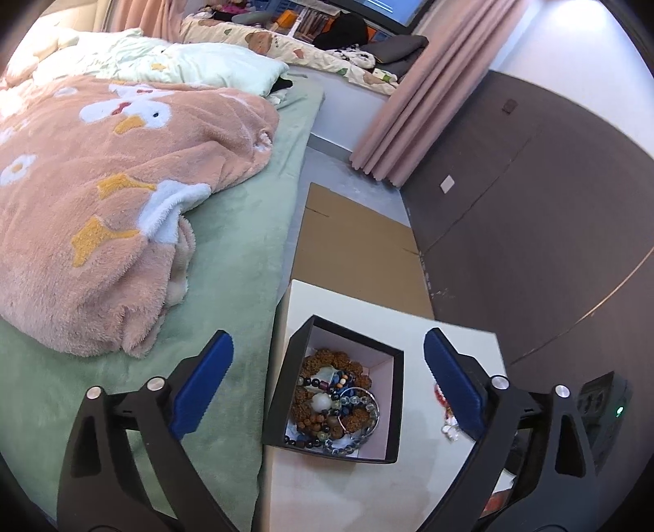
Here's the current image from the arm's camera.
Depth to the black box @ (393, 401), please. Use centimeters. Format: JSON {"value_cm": 20.8}
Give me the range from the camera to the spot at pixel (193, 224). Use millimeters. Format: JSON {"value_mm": 290}
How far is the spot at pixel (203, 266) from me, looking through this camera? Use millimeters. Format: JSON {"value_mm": 264}
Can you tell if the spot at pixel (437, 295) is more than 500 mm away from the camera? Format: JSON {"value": true}
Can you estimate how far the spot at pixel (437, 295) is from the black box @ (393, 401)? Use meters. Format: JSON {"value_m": 1.041}
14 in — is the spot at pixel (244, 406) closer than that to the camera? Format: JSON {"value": true}
